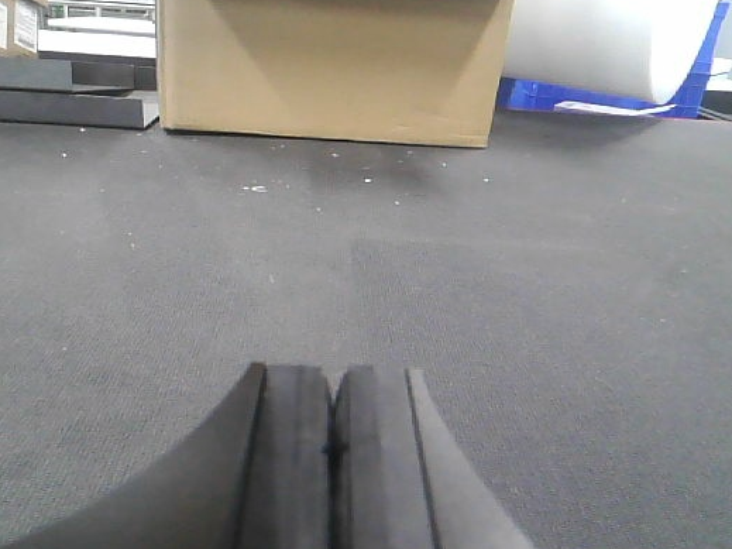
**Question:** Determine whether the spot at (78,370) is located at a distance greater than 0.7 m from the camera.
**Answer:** no

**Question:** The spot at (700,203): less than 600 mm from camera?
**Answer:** no

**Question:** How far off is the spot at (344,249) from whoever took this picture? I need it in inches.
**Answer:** 23.0

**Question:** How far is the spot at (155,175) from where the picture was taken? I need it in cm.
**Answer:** 72.1

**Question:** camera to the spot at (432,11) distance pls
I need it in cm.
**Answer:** 89.8

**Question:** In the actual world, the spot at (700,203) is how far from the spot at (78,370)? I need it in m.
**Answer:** 0.704

